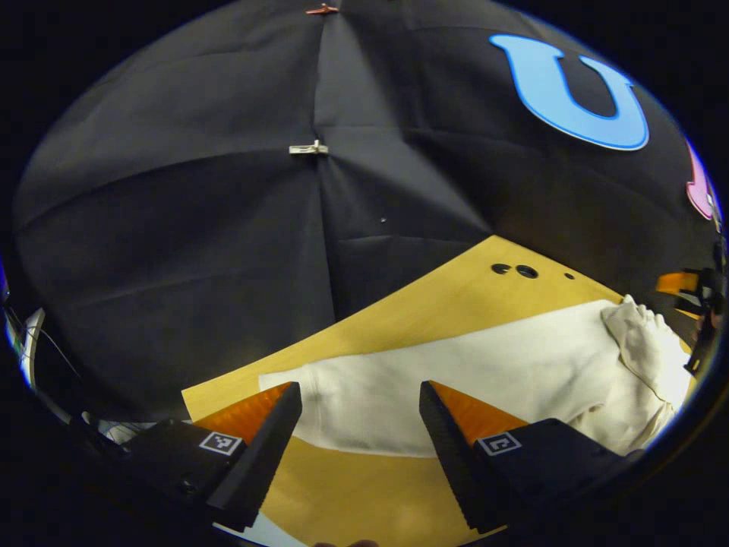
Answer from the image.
closer to camera (pixel x=208, y=358 vs the garment located at x=484, y=372): garment located at x=484, y=372
depth of pixel x=447, y=195 (millimetres): 619
distance from camera to pixel x=375, y=439 (millimetres): 170
more remote of pixel x=468, y=346 and pixel x=273, y=235: pixel x=273, y=235
which nearer pixel x=552, y=226 or pixel x=276, y=301: pixel x=552, y=226
spatial distance pixel x=276, y=301 to the garment located at x=484, y=372 (millimetres): 591
